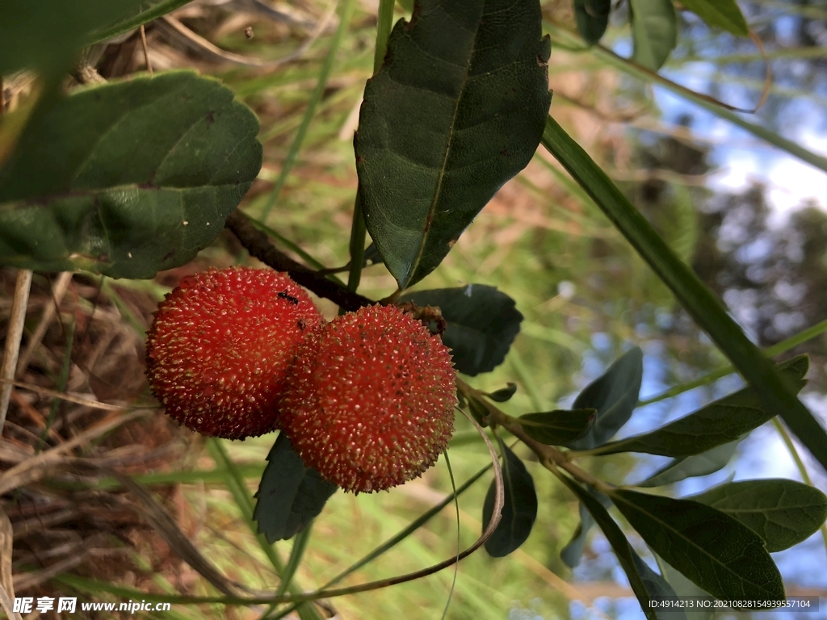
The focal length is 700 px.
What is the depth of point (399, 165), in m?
0.063
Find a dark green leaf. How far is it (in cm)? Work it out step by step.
Position in the image: (711, 421)
Endpoints: (597, 453), (803, 380)
Span in pixels = sqrt((803 - 597)**2 + (453 - 380)**2) = 219 px
Real span ~ 2.2 cm
Distance = focal length * real span / span in pixels = 700 * 2.2 / 219 = 7.0 cm
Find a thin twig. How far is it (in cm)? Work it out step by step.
Position in the image: (532, 444)
Endpoints: (456, 384), (606, 490)
Span in pixels = sqrt((606 - 456)**2 + (490 - 384)**2) = 184 px
Real span ~ 2.1 cm
Distance = focal length * real span / span in pixels = 700 * 2.1 / 184 = 8.0 cm
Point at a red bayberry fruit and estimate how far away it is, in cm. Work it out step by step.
Position in the image: (370, 400)
Endpoints: (342, 487), (400, 310)
Span in pixels = sqrt((400 - 342)**2 + (487 - 310)**2) = 186 px
Real span ~ 1.6 cm
Distance = focal length * real span / span in pixels = 700 * 1.6 / 186 = 6.0 cm
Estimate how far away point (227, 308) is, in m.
0.064
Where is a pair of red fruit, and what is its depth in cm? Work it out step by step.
Position in the image: (303, 376)
Endpoints: (153, 324), (451, 425)
Span in pixels = sqrt((451 - 153)**2 + (425 - 324)**2) = 315 px
Real span ~ 2.8 cm
Distance = focal length * real span / span in pixels = 700 * 2.8 / 315 = 6.2 cm
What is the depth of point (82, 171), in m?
0.052
